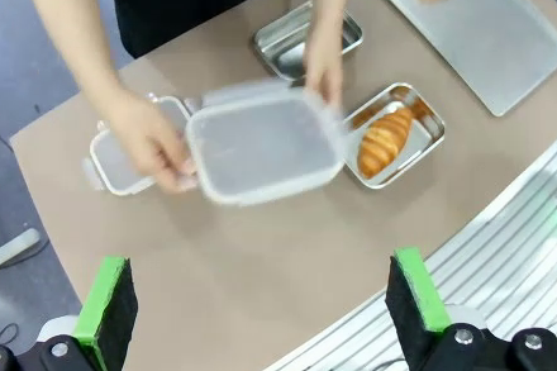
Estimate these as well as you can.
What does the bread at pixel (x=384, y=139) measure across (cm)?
6.6

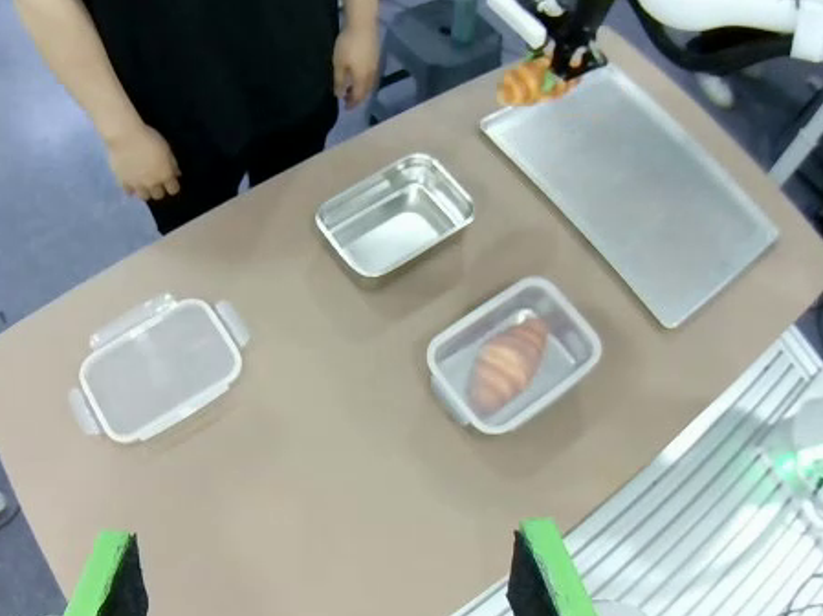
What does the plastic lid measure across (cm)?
21.4

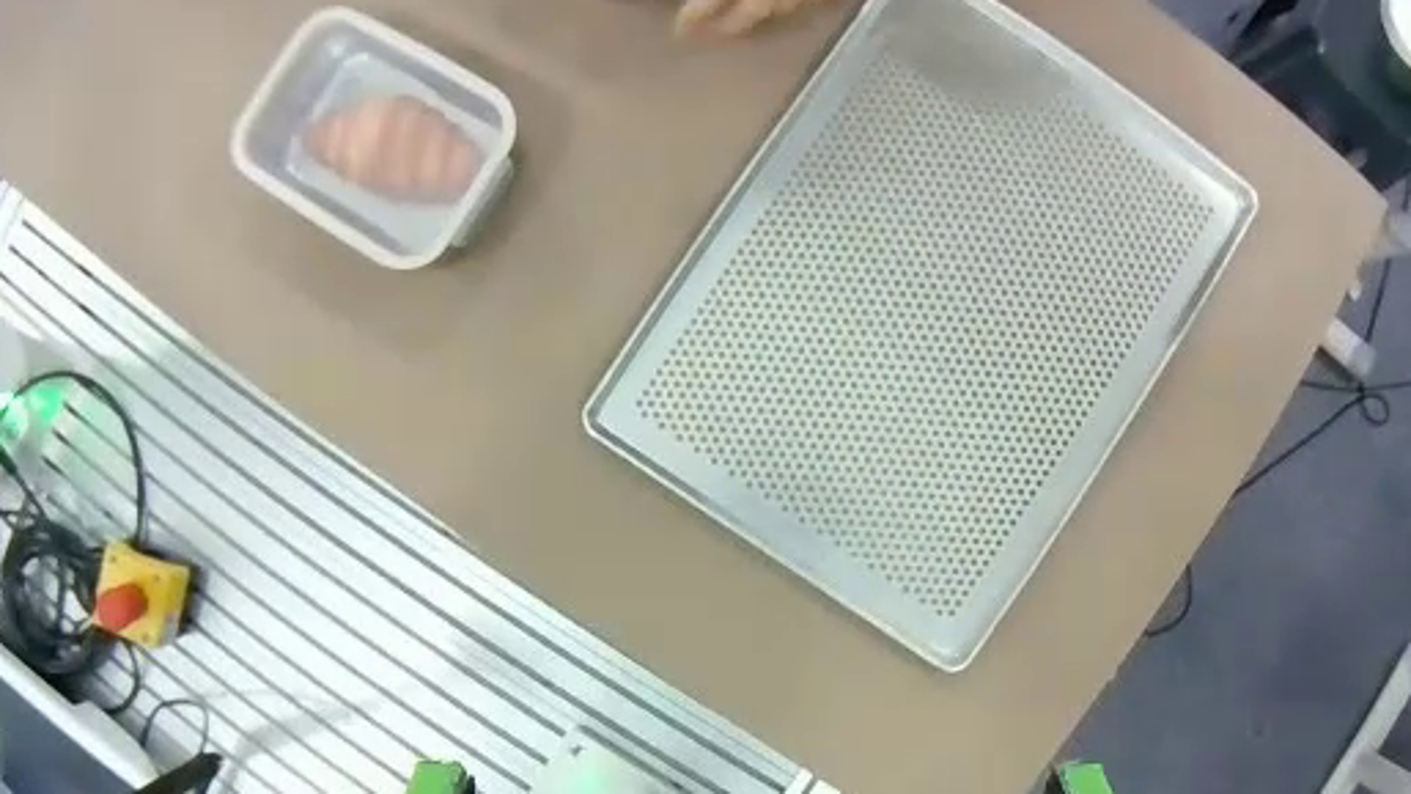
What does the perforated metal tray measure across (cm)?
30.8

